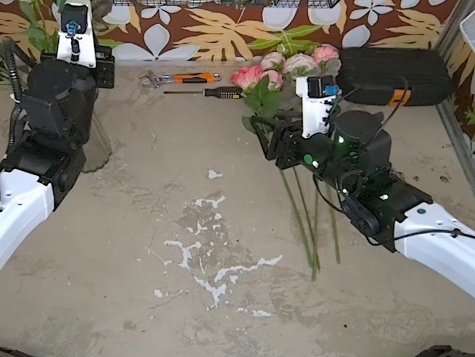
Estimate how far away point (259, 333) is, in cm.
83.0
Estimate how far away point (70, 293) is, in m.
0.882
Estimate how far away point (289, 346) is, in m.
0.818
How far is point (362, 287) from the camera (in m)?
0.881
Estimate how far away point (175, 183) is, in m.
1.014
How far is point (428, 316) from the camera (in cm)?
84.5
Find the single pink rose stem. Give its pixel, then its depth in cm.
(273, 63), 117.4 cm
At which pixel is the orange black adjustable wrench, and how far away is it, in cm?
(151, 78), 118.2 cm
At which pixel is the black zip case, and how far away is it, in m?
(358, 70), 1.142 m
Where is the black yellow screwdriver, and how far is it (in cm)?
(235, 92), 114.3 cm
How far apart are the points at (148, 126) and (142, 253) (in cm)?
31.0
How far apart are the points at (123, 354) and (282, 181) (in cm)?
45.9
